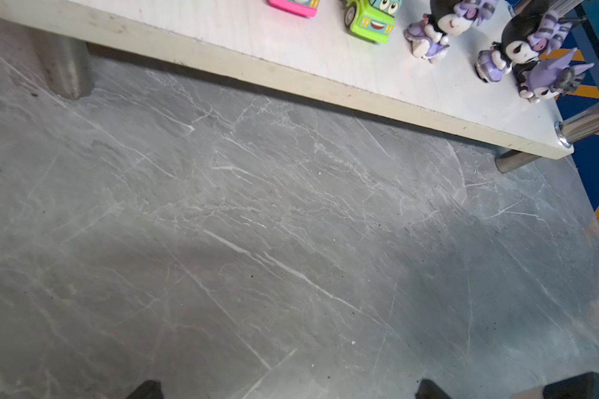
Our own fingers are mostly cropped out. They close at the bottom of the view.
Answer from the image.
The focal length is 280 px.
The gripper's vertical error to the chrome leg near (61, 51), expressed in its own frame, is 10.0 centimeters up.
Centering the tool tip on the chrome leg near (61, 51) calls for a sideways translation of 10.9 centimeters left.
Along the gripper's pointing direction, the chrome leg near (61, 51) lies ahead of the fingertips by 9.5 centimeters.
